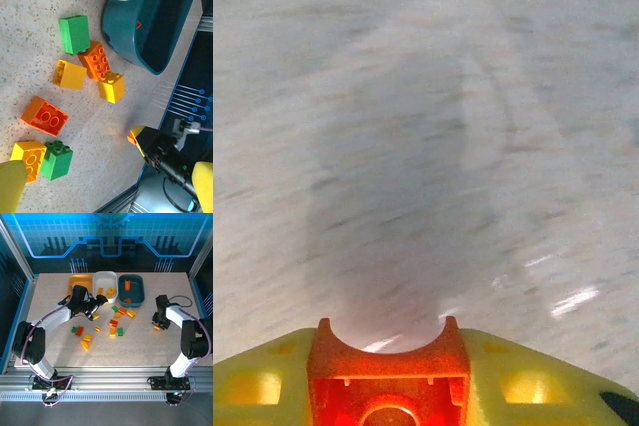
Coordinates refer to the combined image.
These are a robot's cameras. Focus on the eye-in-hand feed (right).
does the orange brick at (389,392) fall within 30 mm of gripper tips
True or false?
true
